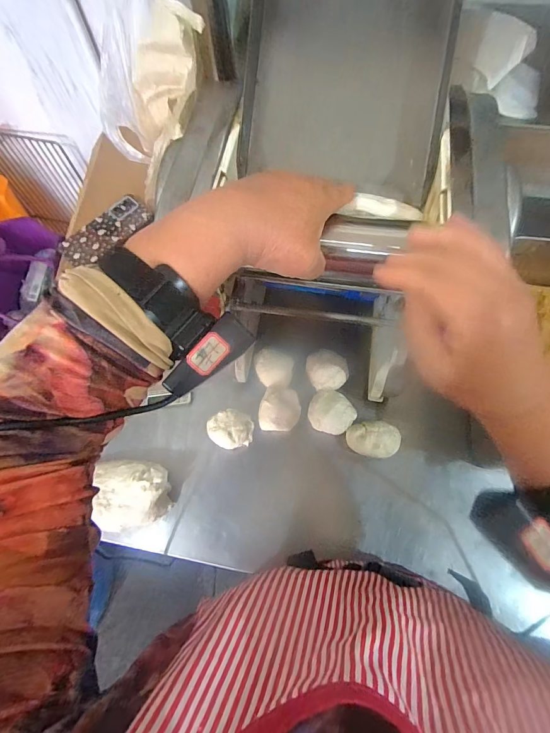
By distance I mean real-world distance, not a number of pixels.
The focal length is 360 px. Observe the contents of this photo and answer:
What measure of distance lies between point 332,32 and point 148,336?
0.37 meters

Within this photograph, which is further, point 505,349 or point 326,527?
point 326,527

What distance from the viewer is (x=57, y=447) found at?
0.690ft

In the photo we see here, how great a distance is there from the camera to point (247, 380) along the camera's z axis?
1.979 feet

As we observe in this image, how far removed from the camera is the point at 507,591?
454mm

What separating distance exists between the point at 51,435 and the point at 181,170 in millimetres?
242

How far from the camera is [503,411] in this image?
0.23 meters

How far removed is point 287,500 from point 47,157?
1053 millimetres

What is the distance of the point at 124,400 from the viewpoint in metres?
0.24

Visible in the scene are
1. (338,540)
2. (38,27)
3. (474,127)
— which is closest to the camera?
(474,127)

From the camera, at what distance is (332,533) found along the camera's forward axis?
1.725ft

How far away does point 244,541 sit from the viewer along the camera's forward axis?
52.7 centimetres

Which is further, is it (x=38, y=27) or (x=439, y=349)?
(x=38, y=27)

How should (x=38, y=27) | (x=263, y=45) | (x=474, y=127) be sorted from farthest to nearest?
(x=38, y=27)
(x=263, y=45)
(x=474, y=127)

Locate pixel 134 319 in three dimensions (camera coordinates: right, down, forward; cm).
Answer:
(-8.4, -2.8, 21.3)

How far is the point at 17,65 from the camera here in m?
0.75

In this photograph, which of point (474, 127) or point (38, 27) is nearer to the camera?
point (474, 127)

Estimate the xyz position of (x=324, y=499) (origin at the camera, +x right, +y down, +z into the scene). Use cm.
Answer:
(7.6, 20.3, 54.7)

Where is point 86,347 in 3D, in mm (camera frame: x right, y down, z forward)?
(-111, -11, 209)

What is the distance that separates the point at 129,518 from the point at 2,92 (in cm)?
99.8

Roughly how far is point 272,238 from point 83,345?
13.8cm

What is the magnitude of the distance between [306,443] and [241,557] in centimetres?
19.2

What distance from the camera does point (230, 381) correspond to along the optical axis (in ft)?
2.01
